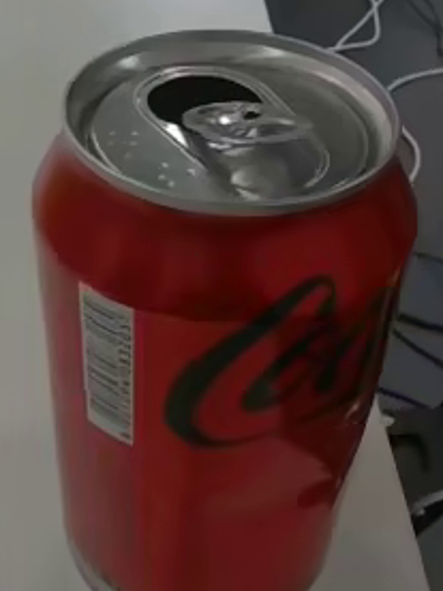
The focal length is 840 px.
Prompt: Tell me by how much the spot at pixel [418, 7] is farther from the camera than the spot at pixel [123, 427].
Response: 206.2 cm

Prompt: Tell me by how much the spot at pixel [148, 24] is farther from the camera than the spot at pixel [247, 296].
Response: 31.6 cm

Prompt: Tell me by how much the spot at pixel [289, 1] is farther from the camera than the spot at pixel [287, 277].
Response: 213.9 cm

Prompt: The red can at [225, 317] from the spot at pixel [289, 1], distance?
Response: 229.1 cm

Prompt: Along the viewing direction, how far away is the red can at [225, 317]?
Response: 12.3 cm

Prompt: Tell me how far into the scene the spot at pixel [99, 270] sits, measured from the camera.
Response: 12.5 cm

